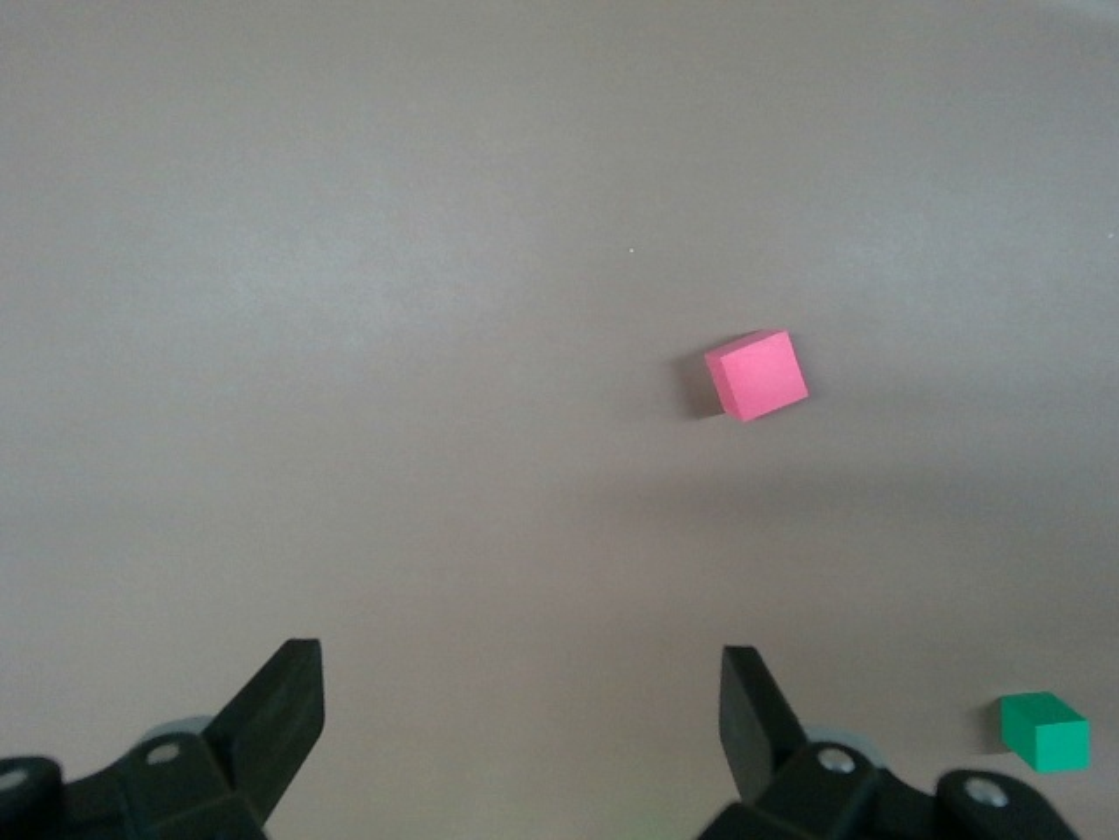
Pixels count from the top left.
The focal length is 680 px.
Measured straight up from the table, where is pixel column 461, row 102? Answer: 0.000 meters.
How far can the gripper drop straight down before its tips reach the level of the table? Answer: 0.467 meters.
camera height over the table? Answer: 0.619 meters.
